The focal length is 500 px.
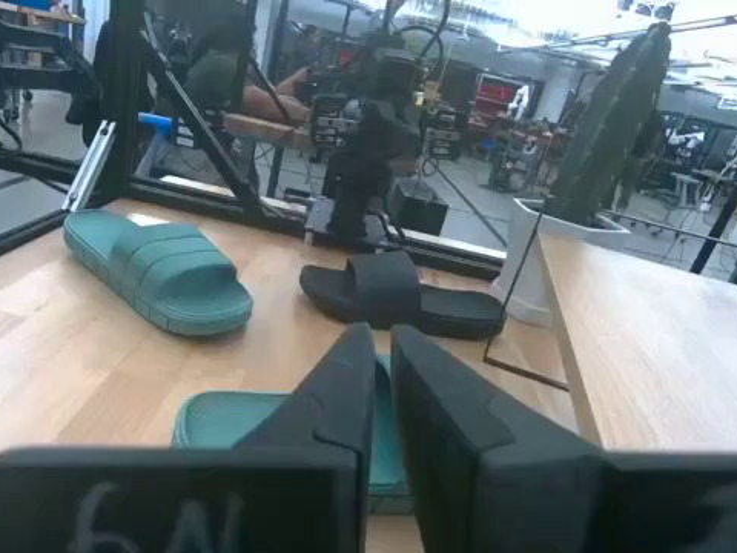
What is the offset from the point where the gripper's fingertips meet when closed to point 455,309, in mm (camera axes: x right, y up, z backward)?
(94, -19, -461)

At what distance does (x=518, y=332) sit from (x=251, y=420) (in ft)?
1.317

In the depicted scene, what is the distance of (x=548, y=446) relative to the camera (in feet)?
0.205

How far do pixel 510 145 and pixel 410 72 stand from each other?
367.6 centimetres

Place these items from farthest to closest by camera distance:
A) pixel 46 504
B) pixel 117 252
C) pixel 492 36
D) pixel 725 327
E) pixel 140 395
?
pixel 492 36 → pixel 117 252 → pixel 140 395 → pixel 725 327 → pixel 46 504

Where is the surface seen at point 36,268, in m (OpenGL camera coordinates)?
(-0.339, 0.009, -0.482)

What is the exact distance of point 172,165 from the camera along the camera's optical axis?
826 millimetres

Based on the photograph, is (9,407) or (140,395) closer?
(9,407)

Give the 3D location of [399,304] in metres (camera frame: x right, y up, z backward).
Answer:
(0.032, -0.030, -0.536)

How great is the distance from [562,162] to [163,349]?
534 millimetres

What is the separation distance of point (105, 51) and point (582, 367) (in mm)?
739

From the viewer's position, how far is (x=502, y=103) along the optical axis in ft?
12.770

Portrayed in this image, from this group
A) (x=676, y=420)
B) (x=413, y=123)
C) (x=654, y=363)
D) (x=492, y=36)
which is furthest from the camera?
(x=492, y=36)

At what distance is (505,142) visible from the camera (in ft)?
13.109

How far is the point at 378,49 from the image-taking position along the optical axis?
0.576 m

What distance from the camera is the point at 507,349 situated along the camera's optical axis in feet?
1.880

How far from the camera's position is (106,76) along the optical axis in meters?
0.671

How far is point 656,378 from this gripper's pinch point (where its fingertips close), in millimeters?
163

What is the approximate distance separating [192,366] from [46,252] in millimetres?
258

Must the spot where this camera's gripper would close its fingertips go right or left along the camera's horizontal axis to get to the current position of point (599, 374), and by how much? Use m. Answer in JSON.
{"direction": "right", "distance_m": 0.092}

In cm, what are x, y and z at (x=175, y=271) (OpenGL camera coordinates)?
(-17.3, 0.5, -43.7)

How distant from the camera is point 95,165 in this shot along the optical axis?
0.672m

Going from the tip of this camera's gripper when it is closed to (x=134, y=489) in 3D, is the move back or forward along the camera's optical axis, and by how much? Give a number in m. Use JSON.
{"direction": "back", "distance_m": 0.076}

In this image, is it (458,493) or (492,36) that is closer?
(458,493)

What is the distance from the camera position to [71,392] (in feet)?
1.098

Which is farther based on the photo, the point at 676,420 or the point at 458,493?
the point at 676,420

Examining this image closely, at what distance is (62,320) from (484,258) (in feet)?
2.023
